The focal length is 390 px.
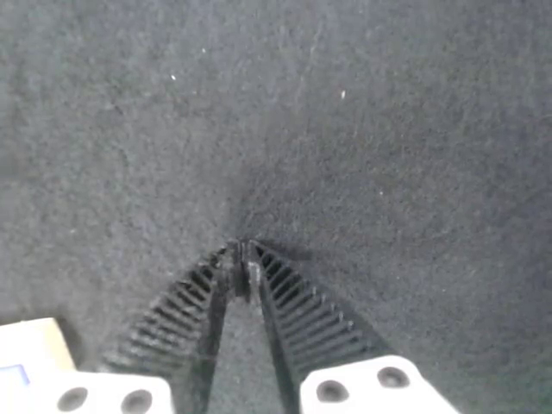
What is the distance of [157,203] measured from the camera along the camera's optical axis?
123mm

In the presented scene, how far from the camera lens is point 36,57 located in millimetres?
114

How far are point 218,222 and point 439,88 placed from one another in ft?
0.248

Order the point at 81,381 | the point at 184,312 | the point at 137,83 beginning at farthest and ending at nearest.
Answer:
the point at 137,83
the point at 184,312
the point at 81,381

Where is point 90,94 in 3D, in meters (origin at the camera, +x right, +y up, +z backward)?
(-0.053, 0.031, -0.116)

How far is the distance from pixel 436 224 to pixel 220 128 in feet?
0.236

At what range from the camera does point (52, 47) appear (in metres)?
0.113

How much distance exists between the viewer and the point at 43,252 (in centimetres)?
12.8

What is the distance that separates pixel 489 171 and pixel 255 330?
0.289 feet

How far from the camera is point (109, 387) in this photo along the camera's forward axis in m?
0.072

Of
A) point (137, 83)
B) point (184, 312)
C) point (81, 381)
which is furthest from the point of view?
point (137, 83)

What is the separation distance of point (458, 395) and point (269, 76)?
4.80 inches

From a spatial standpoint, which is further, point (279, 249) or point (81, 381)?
point (279, 249)

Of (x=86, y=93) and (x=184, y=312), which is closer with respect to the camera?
(x=184, y=312)

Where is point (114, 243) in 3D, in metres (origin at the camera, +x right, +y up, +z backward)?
(-0.050, -0.014, -0.126)

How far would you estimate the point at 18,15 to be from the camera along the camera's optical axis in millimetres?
111

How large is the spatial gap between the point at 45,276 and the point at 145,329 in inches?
2.43

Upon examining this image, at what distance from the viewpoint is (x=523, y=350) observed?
129 millimetres

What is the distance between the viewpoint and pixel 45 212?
125 millimetres

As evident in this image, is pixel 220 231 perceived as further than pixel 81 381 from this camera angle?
Yes

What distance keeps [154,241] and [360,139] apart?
0.071 m

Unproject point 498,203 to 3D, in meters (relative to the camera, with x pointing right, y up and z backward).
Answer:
(0.068, -0.001, -0.118)

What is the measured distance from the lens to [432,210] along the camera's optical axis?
0.119m
